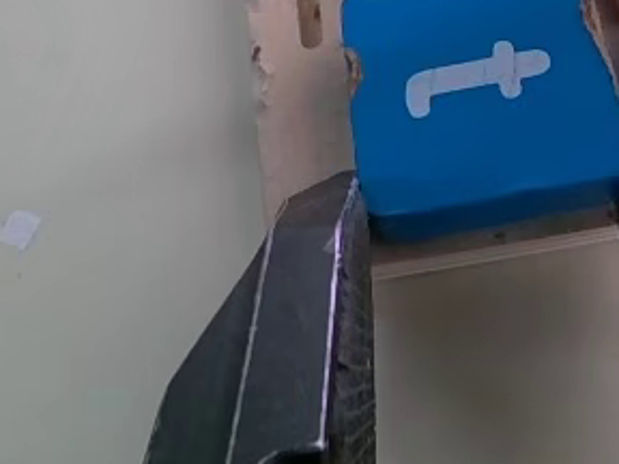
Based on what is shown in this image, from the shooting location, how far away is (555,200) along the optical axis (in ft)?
0.30

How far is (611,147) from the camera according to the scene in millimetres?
89

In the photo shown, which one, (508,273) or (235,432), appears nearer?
(235,432)

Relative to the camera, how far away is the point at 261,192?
0.12m

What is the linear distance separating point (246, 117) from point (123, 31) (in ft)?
0.09

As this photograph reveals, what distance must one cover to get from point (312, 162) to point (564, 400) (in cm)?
4.3

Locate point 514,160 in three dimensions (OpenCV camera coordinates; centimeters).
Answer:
(2.3, -0.8, 9.2)

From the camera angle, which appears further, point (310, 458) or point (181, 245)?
point (181, 245)

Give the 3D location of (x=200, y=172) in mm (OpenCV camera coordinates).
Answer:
(-15, -9, 122)

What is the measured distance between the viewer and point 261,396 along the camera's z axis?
66 mm

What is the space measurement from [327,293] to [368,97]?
0.03 m

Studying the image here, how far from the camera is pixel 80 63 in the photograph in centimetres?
13.2

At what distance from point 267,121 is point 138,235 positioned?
24mm

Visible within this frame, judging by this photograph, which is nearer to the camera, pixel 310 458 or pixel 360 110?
pixel 310 458

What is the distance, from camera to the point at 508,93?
0.10m

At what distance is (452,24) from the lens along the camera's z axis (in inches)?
3.90

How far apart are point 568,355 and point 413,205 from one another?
2.7 cm

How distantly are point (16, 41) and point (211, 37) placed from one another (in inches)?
1.26

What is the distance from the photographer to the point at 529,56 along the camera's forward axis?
95mm

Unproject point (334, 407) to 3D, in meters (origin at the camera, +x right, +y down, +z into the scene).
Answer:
(0.002, 0.013, 0.064)

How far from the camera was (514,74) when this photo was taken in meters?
0.10
